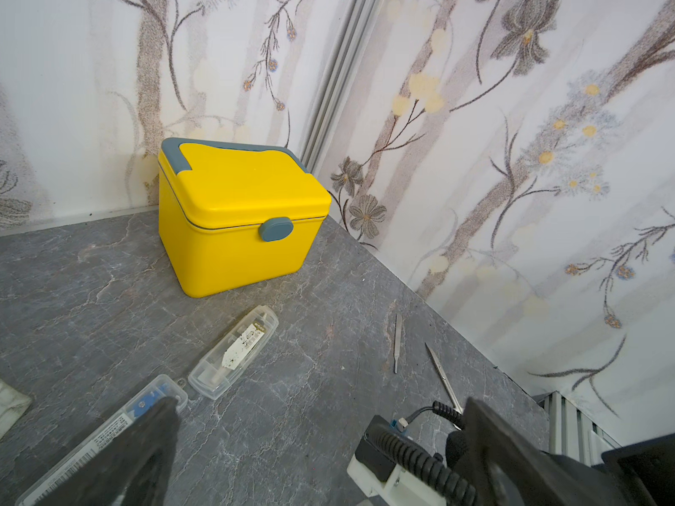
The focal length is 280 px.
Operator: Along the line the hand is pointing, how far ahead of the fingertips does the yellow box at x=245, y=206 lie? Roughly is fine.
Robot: 25 cm
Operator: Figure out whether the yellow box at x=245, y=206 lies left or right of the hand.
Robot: left
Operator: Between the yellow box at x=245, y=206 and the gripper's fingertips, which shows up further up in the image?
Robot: the yellow box at x=245, y=206
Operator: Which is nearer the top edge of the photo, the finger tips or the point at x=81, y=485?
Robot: the finger tips
